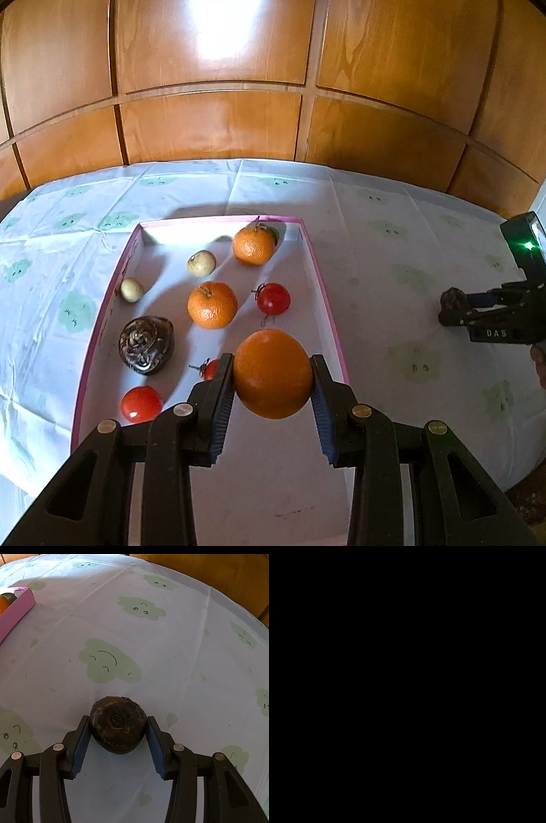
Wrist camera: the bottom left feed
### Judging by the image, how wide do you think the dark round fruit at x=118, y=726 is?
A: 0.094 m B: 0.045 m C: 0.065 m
B

